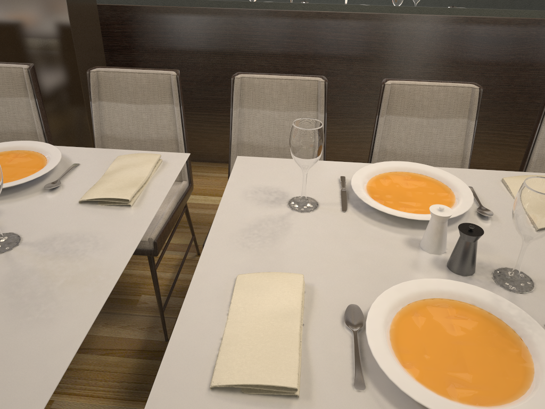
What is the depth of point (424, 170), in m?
1.267
